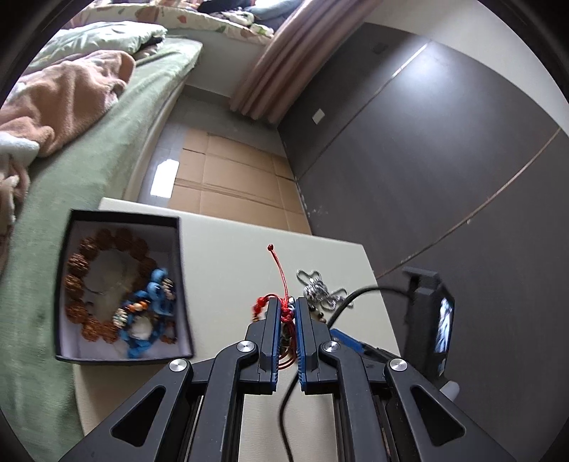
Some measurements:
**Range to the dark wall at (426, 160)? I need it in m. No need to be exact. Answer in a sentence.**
It's roughly 0.62 meters from the lens.

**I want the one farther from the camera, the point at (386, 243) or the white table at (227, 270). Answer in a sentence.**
The point at (386, 243) is deeper.

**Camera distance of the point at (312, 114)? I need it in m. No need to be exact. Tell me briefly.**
Roughly 1.23 meters from the viewpoint.

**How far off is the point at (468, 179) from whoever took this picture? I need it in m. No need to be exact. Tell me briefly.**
Around 0.49 meters.

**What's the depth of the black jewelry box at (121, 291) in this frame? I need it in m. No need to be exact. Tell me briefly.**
Approximately 0.15 meters.

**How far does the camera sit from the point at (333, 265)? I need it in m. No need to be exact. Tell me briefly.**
Estimated at 0.34 meters.

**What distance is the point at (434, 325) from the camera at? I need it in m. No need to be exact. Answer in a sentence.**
That's 0.12 meters.

